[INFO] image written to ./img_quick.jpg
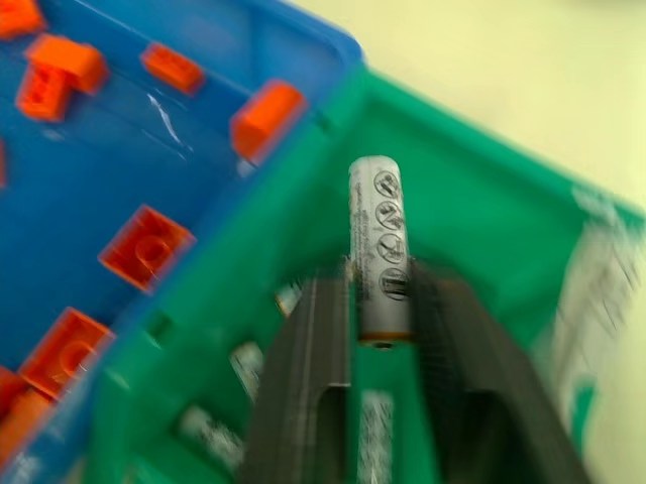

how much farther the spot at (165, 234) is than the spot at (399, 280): 8.7 cm
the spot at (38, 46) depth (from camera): 21.6 cm
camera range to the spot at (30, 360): 15.8 cm
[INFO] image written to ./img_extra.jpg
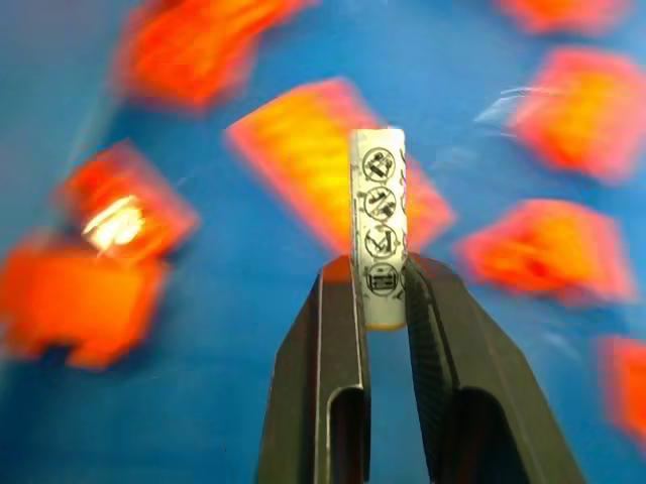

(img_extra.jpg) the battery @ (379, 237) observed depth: 9.5 cm
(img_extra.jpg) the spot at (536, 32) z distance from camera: 19.2 cm
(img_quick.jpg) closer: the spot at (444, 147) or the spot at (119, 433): the spot at (119, 433)
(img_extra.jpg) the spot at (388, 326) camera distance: 9.4 cm
